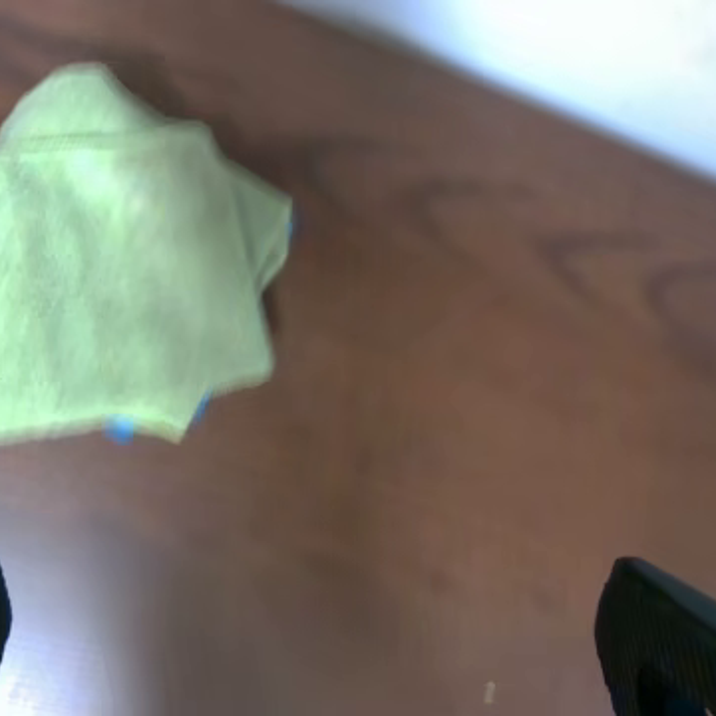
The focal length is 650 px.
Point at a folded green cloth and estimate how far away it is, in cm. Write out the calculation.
Position in the image: (98, 259)
Endpoints: (103, 427), (111, 73)
Apparent size = √((111 - 103)² + (427 - 73)²) = 354 px
Real size ≈ 17.4 cm
Depth = focal length · real size / apparent size = 650 · 17.4 / 354 = 31.9 cm
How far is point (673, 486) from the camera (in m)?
0.481
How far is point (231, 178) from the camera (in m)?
0.338
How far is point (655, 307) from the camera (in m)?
0.487
